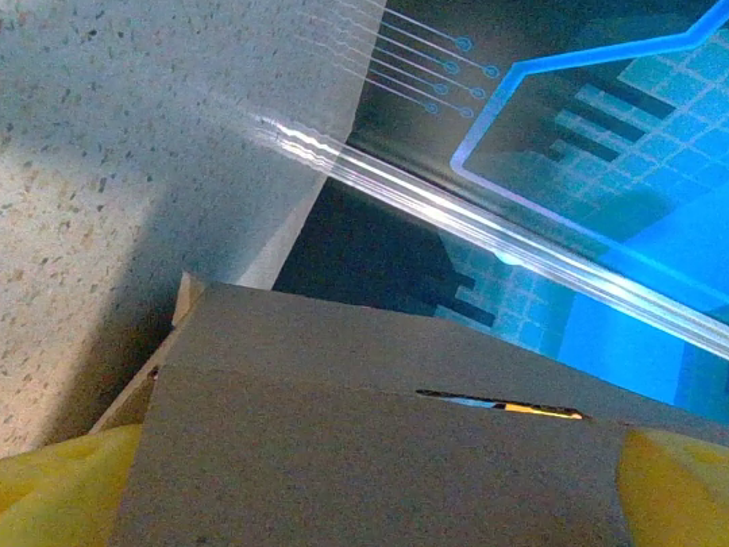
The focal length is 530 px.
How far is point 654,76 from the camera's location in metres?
0.46

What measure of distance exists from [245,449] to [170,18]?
0.12 m

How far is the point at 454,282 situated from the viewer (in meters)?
0.76

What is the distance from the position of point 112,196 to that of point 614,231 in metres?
0.68

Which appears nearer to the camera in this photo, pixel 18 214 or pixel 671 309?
pixel 18 214

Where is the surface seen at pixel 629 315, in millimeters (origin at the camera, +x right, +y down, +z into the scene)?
(409, 65, 794)

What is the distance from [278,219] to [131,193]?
297 millimetres

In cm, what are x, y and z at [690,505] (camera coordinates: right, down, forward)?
(4.5, 3.2, 7.1)

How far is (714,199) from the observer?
568 mm

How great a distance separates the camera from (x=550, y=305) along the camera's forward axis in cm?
77.6

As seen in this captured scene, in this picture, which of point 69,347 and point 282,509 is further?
point 69,347

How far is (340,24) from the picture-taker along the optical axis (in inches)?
13.71

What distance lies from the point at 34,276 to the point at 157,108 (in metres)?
0.06

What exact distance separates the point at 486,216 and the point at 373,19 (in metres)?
0.37

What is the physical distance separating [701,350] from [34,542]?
3.049 ft

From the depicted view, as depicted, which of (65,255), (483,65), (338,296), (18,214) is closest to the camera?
(18,214)

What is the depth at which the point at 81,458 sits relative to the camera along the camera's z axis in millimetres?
79

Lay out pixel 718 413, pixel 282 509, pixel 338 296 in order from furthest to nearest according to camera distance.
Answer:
pixel 718 413
pixel 338 296
pixel 282 509

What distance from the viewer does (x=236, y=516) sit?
75 millimetres

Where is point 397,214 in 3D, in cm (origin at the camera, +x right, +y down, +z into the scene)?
(4.9, -8.8, 77.6)

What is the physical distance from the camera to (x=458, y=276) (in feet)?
2.51

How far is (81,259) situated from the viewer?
0.15 m

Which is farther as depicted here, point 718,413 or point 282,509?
point 718,413
